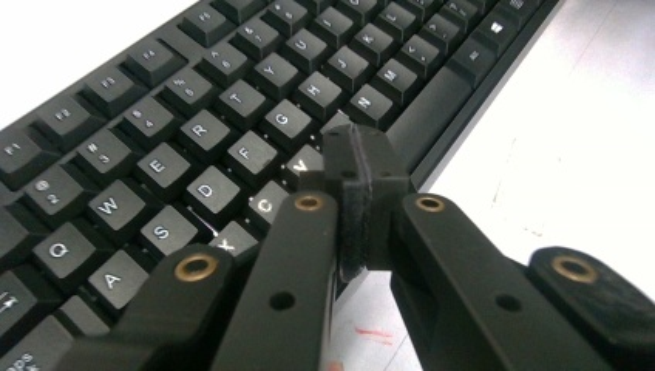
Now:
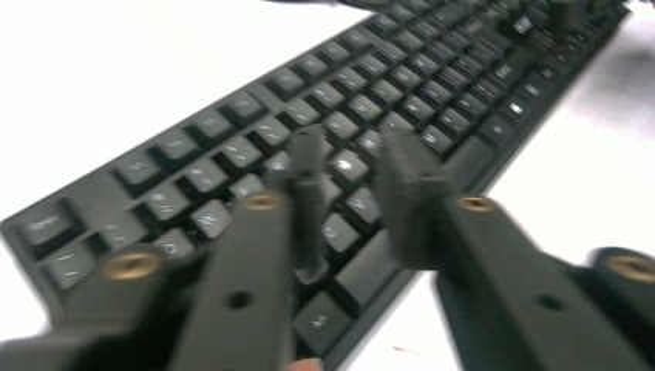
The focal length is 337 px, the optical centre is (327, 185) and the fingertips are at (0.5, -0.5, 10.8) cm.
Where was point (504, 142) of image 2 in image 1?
[483, 73]
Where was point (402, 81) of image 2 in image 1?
[352, 6]
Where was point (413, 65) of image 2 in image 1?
out of view
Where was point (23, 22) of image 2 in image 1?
out of view
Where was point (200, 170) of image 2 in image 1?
[97, 145]
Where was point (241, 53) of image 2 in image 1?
out of view
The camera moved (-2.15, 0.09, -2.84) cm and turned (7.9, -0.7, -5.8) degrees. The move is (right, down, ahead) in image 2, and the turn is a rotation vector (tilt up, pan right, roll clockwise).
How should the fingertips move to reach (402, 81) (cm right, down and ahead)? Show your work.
Match in image 1: (352, 6)
Lens distortion: small
Corrected for the turn = (352, 6) rotated by (-7.9, 0.7, 5.8) degrees = (369, 65)
Disparity in x = 369 - 402 = -33 px
Pixels from centre = 369 - 327 = 42 px
Depth = (focal length × move right - pixels from centre × move ahead) / disparity = (337 × (-2.15) - 42 × (-2.84)) / (-33) = (-724.55 - (-119.28)) / (-33) = -605.27 / (-33) = 18.3 cm
Right of the camera = (x - centre x) × depth / focal length = (402 - 327) × 18.3 / 337 = 4.1 cm
Down from the camera = (y - centre y) × depth / focal length = (81 - 185) × 18.3 / 337 = -5.6 cm
From the fingertips = (right, down, depth) - fingertips = (4.1, -5.6, 18.3) - (0.5, -0.5, 10.8) = (3.6, -5.1, 7.5) cm
Between the fingers? no
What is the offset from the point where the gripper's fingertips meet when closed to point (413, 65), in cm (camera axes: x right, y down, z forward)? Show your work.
Match in image 1: out of view, so can't triangulate
Estimated depth ≈ 20.0 cm
Right of the camera = (x - centre x) × depth / focal length = (413 - 327) × 20.0 / 337 = 5.1 cm
Down from the camera = (y - centre y) × depth / focal length = (65 - 185) × 20.0 / 337 = -7.1 cm
From the fingertips = (right, down, depth) - fingertips = (5.1, -7.1, 20.0) - (0.5, -0.5, 10.8) = (4.6, -6.6, 9.2) cm
Between the fingers? no
